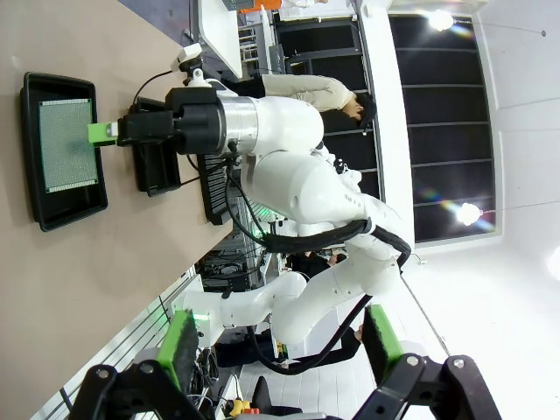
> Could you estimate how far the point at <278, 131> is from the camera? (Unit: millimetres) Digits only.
449
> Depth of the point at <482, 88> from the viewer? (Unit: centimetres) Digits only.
448.3
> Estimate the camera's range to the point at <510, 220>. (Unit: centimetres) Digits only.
445.1
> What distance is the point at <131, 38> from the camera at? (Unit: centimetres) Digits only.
51.8
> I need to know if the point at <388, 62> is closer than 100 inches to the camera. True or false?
false
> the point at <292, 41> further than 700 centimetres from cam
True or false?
false
